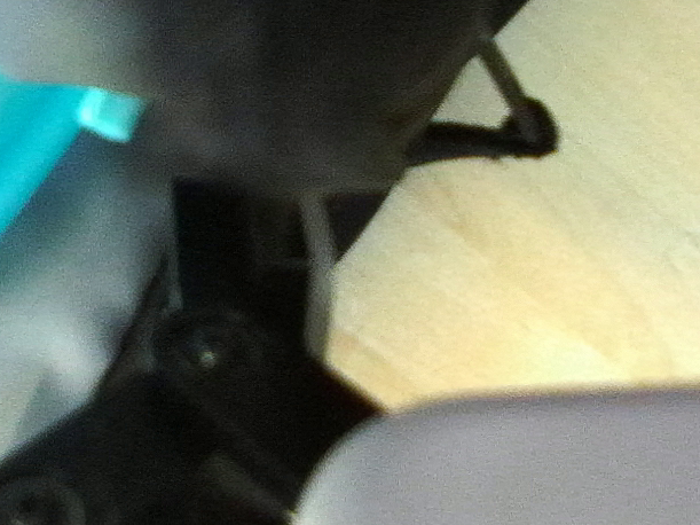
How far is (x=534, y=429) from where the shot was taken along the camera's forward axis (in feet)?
0.27

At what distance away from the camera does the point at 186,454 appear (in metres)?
0.10

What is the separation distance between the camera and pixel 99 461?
0.10 metres

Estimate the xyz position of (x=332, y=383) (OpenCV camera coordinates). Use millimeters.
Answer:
(-2, 10, 104)

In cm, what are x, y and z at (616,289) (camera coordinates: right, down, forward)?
(5.1, 0.4, 25.1)

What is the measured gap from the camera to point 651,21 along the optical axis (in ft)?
0.80

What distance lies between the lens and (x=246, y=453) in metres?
0.10

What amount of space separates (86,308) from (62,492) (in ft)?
0.37

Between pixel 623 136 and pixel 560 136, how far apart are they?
1.3 cm

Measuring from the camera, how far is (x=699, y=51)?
9.70 inches

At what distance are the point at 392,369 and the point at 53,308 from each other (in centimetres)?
7.0

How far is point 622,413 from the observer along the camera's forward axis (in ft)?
0.27

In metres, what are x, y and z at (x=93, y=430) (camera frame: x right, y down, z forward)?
(-0.022, 0.014, 0.103)

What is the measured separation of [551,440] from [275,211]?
0.05 m

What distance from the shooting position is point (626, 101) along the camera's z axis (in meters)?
0.24

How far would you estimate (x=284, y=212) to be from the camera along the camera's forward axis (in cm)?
11.9
